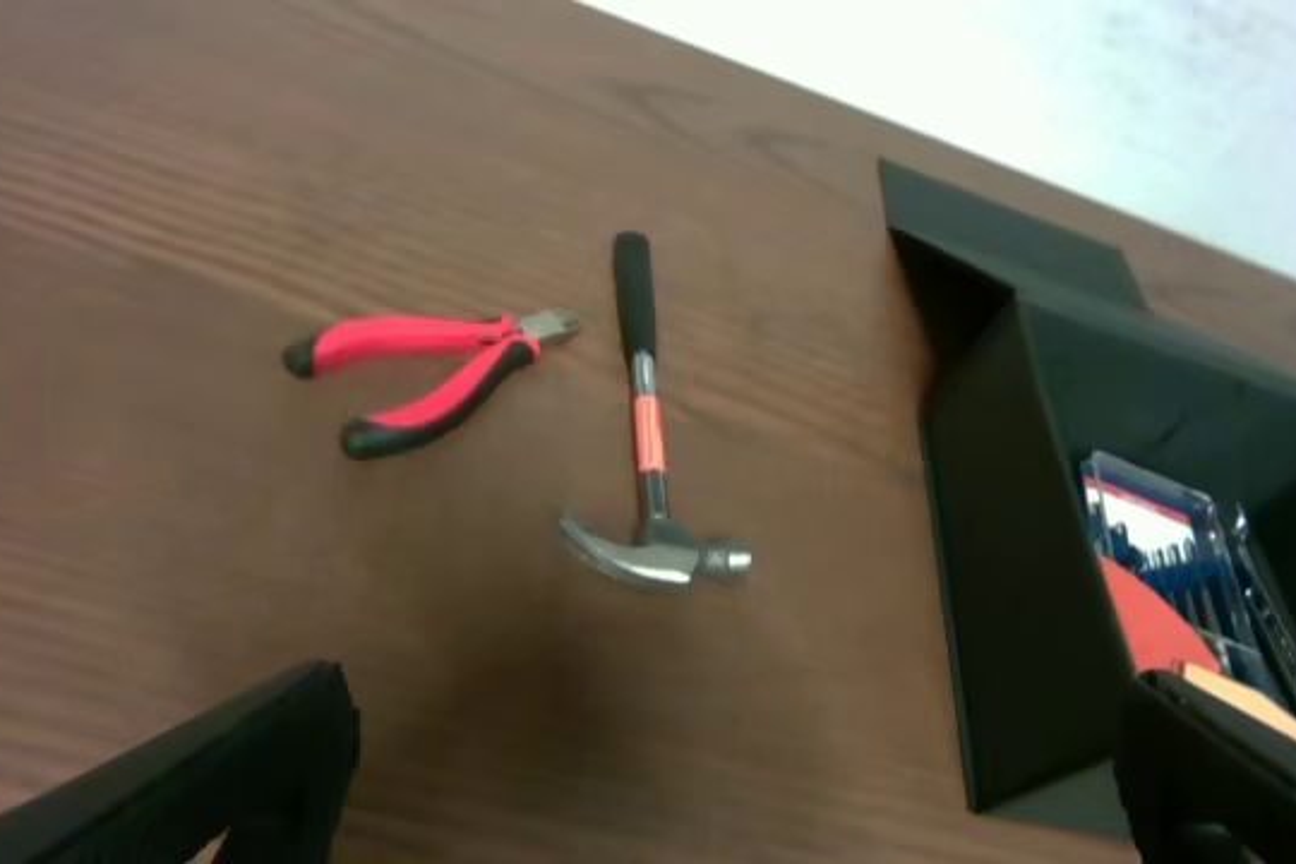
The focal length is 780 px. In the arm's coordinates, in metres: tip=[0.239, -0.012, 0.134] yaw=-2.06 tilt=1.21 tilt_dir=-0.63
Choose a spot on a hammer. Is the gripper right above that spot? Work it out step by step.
Hammer: pixel (670, 555)
Where the gripper would land: below the picture
Error right in the picture ≈ 0.024 m
Error up in the picture ≈ 0.108 m
Picture right, in the arm's axes = (cos(yaw), sin(yaw)) = (cos(-2.06), sin(-2.06)) = (-0.470, -0.883)
Picture up, in the arm's axes = (-sin(yaw), cos(yaw)) = (0.883, -0.470)
Move = error right × picture right + error up × picture up = 0.024 × (-0.470, -0.883) + 0.108 × (0.883, -0.470) = (0.084, -0.072) m
Goal = tip + move = (0.239, -0.012) + (0.084, -0.072) = (0.323, -0.084) m
Length of the move = √(0.084² + (-0.072)²) = 0.111 m
Lined up (within 0.02 m)? 0.111 ≥ 0.02, so no
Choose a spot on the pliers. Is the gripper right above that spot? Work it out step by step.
Pliers: pixel (505, 339)
Where the gripper would land: below the picture
Error right in the picture ≈ -0.047 m
Error up in the picture ≈ 0.187 m
Picture right, in the arm's axes = (cos(yaw), sin(yaw)) = (cos(-2.06), sin(-2.06)) = (-0.470, -0.883)
Picture up, in the arm's axes = (-sin(yaw), cos(yaw)) = (0.883, -0.470)
Move = error right × picture right + error up × picture up = -0.047 × (-0.470, -0.883) + 0.187 × (0.883, -0.470) = (0.187, -0.046) m
Goal = tip + move = (0.239, -0.012) + (0.187, -0.046) = (0.426, -0.058) m
Length of the move = √(0.187² + (-0.046)²) = 0.193 m
Lined up (within 0.02 m)? 0.193 ≥ 0.02, so no
